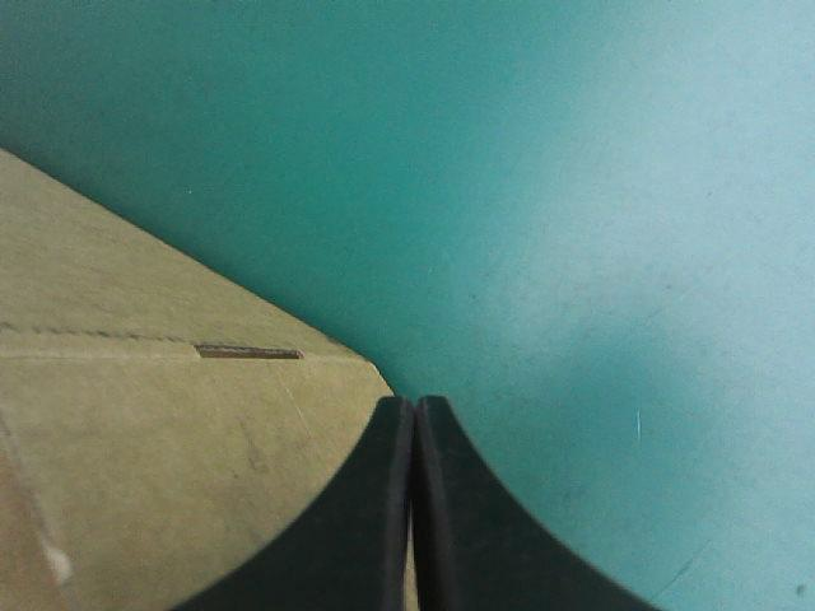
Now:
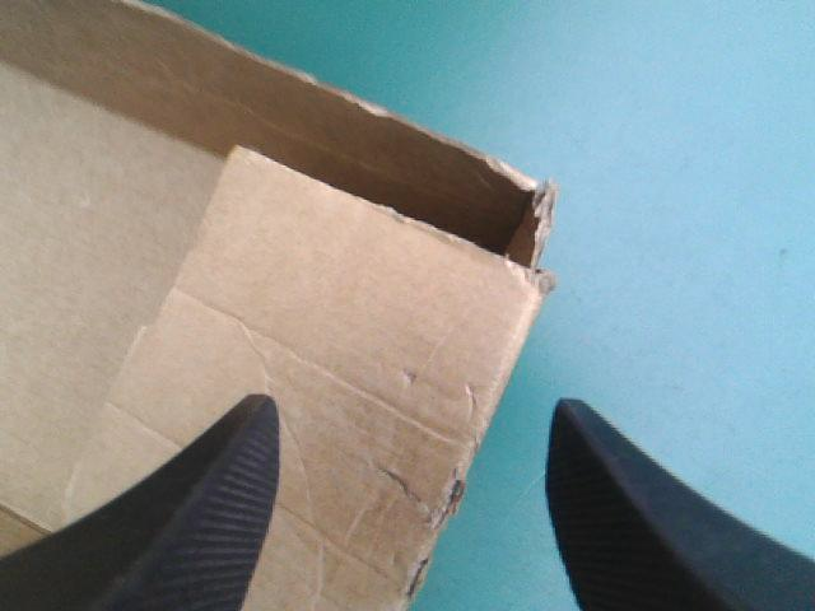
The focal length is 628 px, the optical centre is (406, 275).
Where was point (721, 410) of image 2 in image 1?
out of view
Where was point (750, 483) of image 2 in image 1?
out of view
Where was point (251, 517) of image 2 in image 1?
on the gripper
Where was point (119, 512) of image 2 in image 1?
on the gripper
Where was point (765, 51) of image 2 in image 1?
out of view
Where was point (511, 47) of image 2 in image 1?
out of view
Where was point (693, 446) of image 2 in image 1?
out of view
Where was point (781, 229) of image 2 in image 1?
out of view
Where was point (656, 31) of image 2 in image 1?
out of view
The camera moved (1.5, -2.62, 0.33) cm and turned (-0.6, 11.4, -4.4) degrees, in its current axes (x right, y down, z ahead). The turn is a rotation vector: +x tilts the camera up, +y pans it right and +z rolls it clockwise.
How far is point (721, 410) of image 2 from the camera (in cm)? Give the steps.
Match in image 1: out of view, so can't triangulate
Depth ~ 24.7 cm
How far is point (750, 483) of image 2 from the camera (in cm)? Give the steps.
Match in image 1: out of view, so can't triangulate
Depth ~ 24.4 cm
